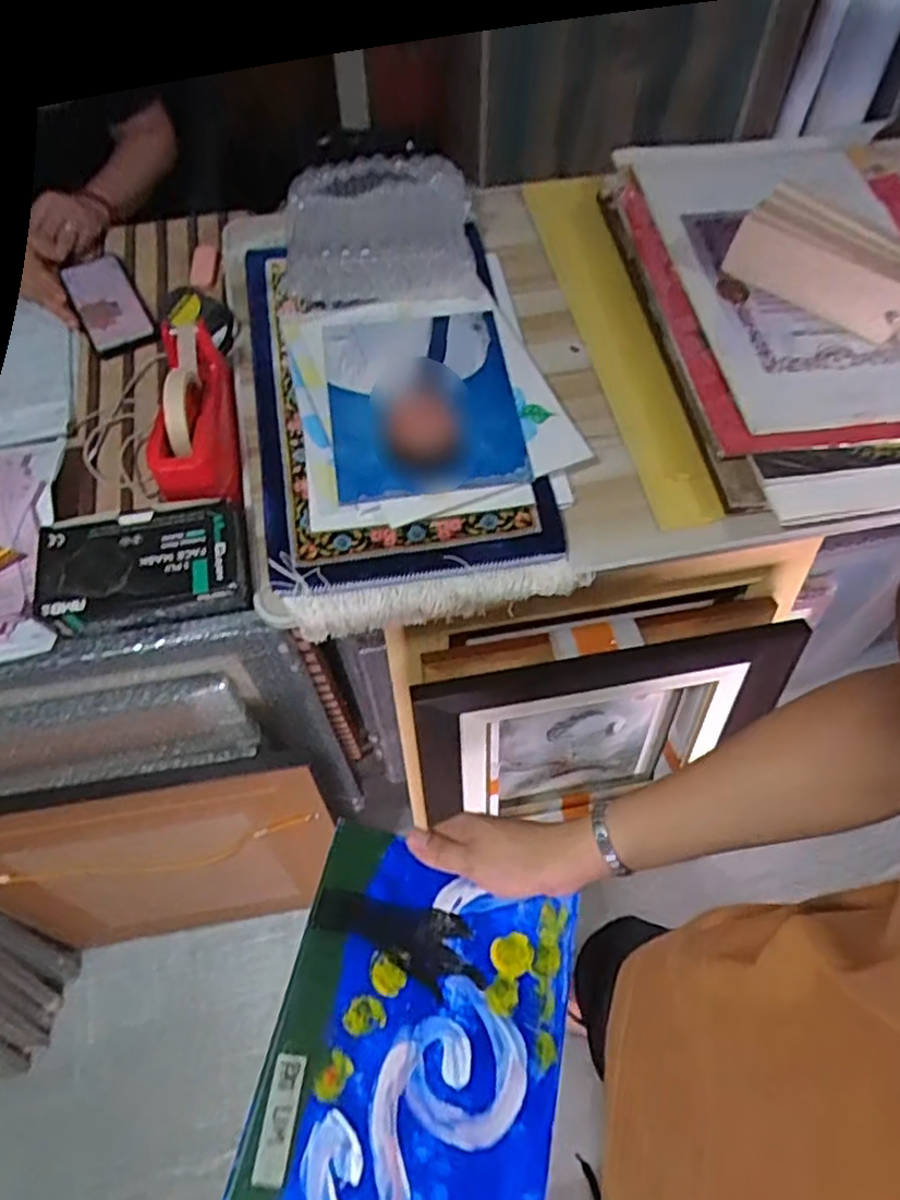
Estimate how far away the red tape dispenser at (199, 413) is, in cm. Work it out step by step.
Opposite edges: (189, 325), (194, 501)
Physical size across the view ≈ 18.2 cm
Apparent size = √((194 - 189)² + (501 - 325)²) = 176 px
Focal length ≈ 710 px
Distance from the camera = focal length × physical size / apparent size = 710 × 18.2 / 176 = 73.4 cm
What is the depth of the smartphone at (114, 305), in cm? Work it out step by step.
Opposite edges: (87, 260), (128, 349)
Physical size across the view ≈ 12.1 cm
Apparent size = √((128 - 87)² + (349 - 260)²) = 98 px
Distance from the camera = focal length × physical size / apparent size = 710 × 12.1 / 98 = 87.7 cm
